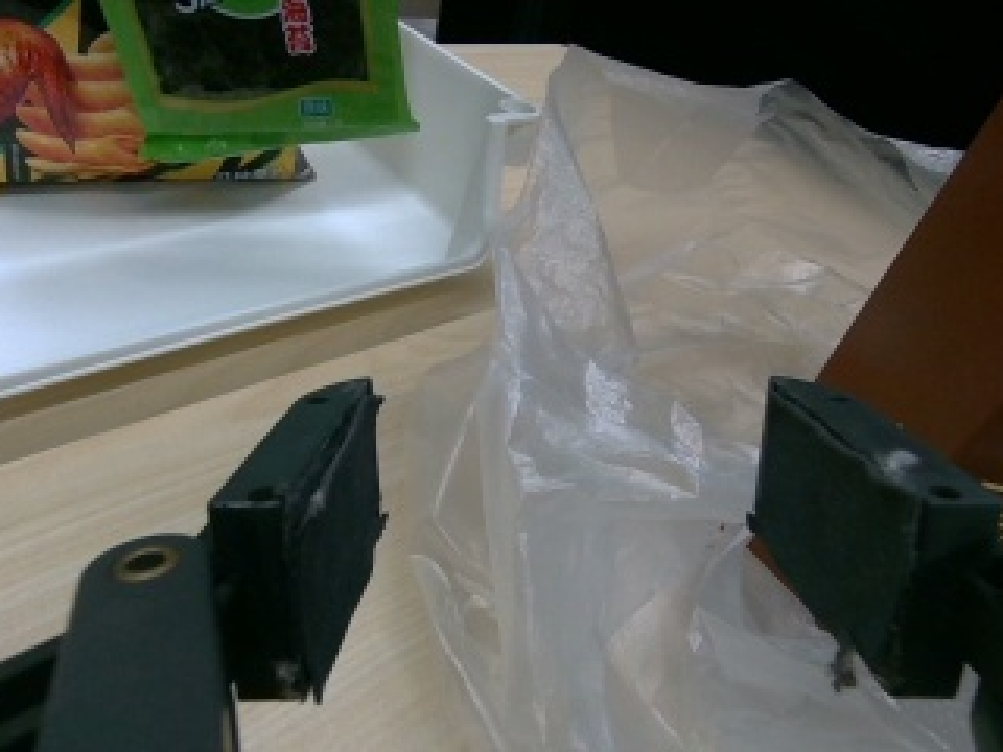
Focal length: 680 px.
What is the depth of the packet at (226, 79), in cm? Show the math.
True span ≈ 10.5 cm
Opposite edges: (130, 79), (402, 79)
Span in the image = 402 - 130 = 272 px
Depth = focal length · true span / span in the image = 680 · 10.5 / 272 = 26.2 cm
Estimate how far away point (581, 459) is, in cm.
13.0
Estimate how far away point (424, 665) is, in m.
0.186
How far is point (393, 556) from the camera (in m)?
0.211
